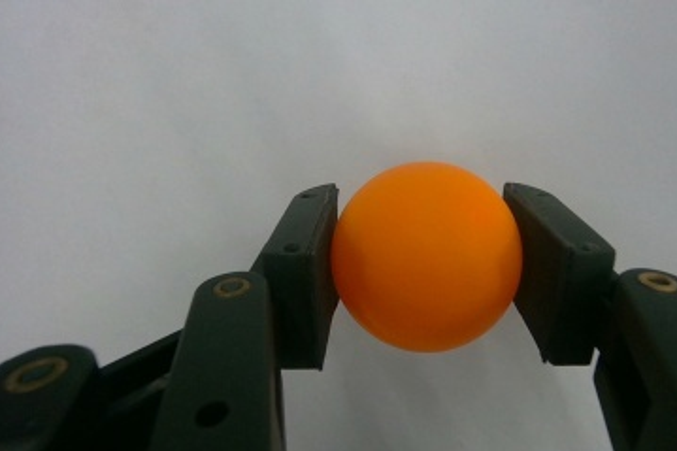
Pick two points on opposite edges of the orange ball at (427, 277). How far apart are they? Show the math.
True span ≈ 4.2 cm
Edge pixels: (427, 163), (427, 350)
Apparent span = 350 − 163 = 187 px
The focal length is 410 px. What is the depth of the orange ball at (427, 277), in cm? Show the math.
Distance from the camera = focal length × true span / apparent span = 410 × 4.2 / 187 = 9.2 cm
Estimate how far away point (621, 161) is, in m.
0.127
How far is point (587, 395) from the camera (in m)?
0.130
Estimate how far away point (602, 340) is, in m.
0.077
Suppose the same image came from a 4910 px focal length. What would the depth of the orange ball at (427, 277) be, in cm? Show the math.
Distance from the camera = focal length × true span / apparent span = 4910 × 4.2 / 187 = 110.3 cm
